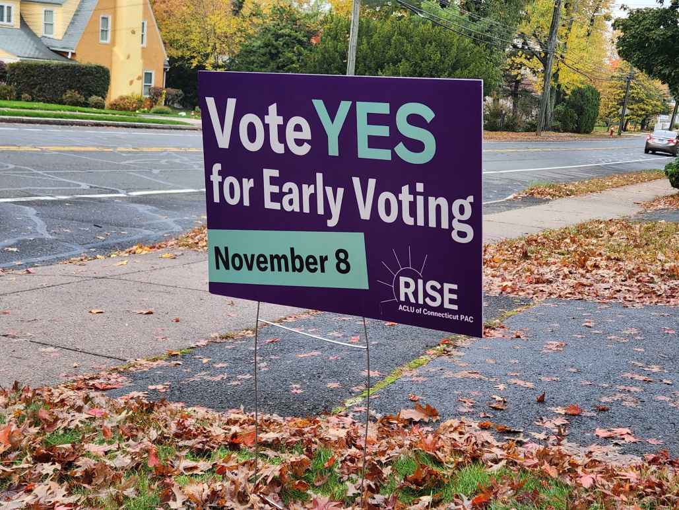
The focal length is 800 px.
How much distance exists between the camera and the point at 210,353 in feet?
20.5

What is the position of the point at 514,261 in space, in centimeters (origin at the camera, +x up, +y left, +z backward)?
(-9, -227, -1035)

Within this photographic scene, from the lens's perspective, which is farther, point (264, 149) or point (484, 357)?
point (484, 357)

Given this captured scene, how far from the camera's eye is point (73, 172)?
53.8 feet

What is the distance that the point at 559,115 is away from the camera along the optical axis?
65.0 meters

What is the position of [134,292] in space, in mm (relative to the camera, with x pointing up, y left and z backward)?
(-375, 2055, -7996)

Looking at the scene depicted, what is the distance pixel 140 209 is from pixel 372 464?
10.1 metres

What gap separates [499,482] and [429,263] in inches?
48.6

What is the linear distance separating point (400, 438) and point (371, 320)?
296 centimetres

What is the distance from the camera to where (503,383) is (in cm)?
564

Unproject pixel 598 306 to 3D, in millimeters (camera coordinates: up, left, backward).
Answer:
(-525, -2623, -8070)

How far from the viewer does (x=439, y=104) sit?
129 inches

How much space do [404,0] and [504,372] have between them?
155 feet

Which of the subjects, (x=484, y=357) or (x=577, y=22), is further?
(x=577, y=22)

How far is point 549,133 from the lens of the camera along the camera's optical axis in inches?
2263

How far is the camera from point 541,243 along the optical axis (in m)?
11.7

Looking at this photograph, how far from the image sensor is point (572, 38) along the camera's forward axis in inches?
2320

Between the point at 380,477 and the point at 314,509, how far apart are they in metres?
0.54

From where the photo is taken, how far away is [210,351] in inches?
248

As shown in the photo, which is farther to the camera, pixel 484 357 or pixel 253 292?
pixel 484 357

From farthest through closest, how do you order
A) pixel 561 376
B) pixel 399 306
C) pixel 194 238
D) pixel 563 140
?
pixel 563 140
pixel 194 238
pixel 561 376
pixel 399 306

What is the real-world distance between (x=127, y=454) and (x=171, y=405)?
97 cm

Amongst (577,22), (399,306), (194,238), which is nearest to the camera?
(399,306)
